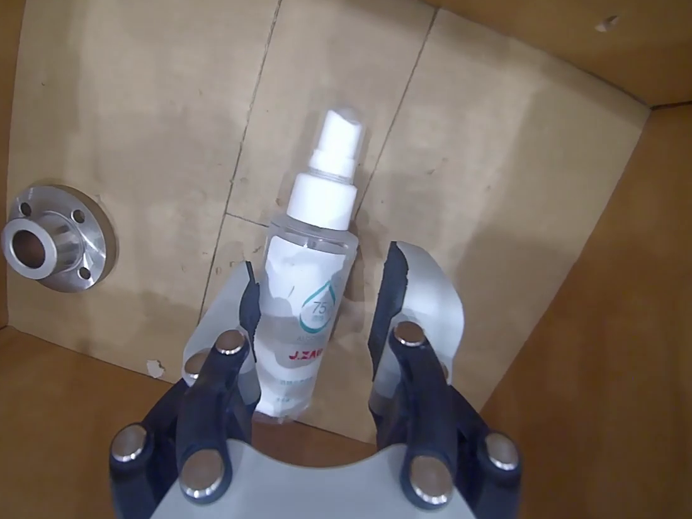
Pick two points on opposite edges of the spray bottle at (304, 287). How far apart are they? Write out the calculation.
Real size ≈ 13.6 cm
Edge pixels: (283, 421), (334, 110)
Apparent size = √((334 − 283)² + (421 − 110)²) = 315 px
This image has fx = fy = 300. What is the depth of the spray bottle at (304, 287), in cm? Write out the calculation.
Distance = focal length × real size / apparent size = 300 × 13.6 / 315 = 13.0 cm
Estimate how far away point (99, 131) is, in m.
0.14
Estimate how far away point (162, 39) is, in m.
0.13
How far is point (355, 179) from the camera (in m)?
0.14
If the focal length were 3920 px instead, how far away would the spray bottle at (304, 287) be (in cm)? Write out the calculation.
Distance = focal length × real size / apparent size = 3920 × 13.6 / 315 = 169.2 cm
